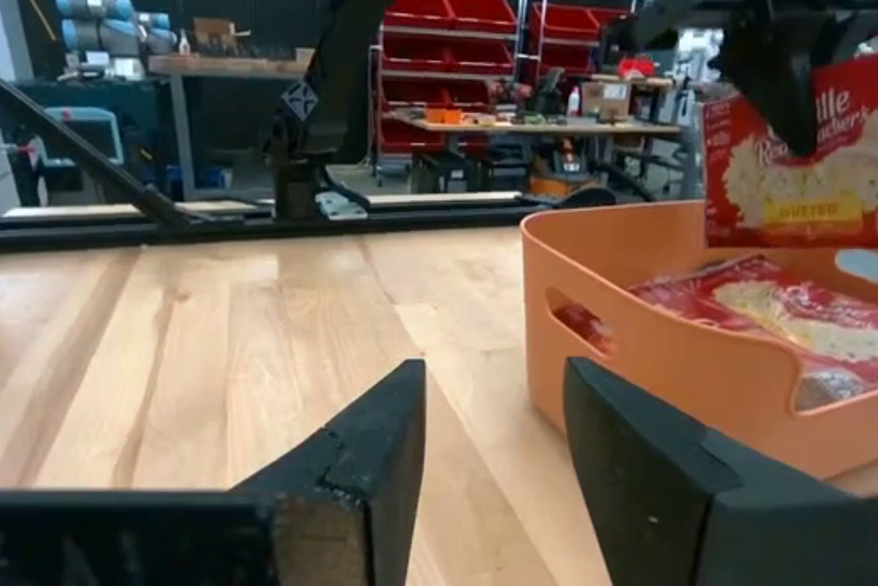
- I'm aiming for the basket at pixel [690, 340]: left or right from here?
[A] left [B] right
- [B] right
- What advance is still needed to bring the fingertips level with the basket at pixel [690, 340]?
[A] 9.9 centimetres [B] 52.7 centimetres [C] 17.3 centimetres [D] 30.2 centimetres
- [A] 9.9 centimetres
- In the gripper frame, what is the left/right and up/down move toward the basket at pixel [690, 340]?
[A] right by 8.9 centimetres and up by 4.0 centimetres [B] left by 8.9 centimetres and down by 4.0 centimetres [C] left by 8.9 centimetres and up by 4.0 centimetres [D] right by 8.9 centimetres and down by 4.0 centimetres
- [D] right by 8.9 centimetres and down by 4.0 centimetres
